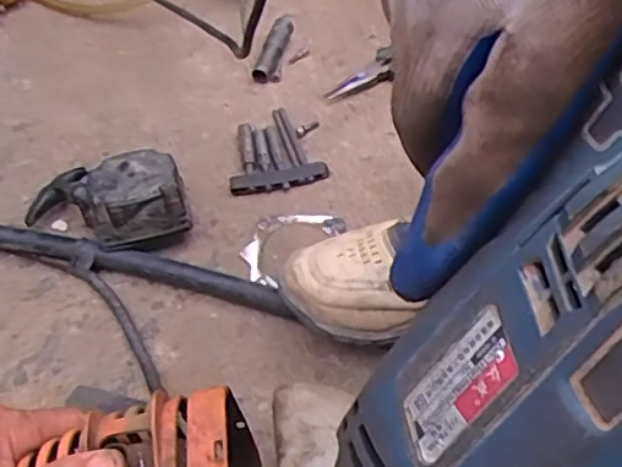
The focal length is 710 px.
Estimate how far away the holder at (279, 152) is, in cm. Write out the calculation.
Edge pixels: (231, 176), (328, 176)
Real span ≈ 9.3 cm
Span in the image = 328 - 231 = 97 px
Depth = focal length * real span / span in the image = 710 * 9.3 / 97 = 68.1 cm
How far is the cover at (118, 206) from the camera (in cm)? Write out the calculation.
Edge pixels: (25, 223), (183, 184)
Real span ≈ 14.6 cm
Span in the image = sqrt((183 - 25)^2 + (223 - 184)^2) = 163 px
Depth = focal length * real span / span in the image = 710 * 14.6 / 163 = 63.6 cm
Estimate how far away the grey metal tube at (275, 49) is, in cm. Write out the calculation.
Edge pixels: (285, 15), (261, 83)
Real span ≈ 7.6 cm
Span in the image = sqrt((285 - 261)^2 + (83 - 15)^2) = 72 px
Depth = focal length * real span / span in the image = 710 * 7.6 / 72 = 74.9 cm
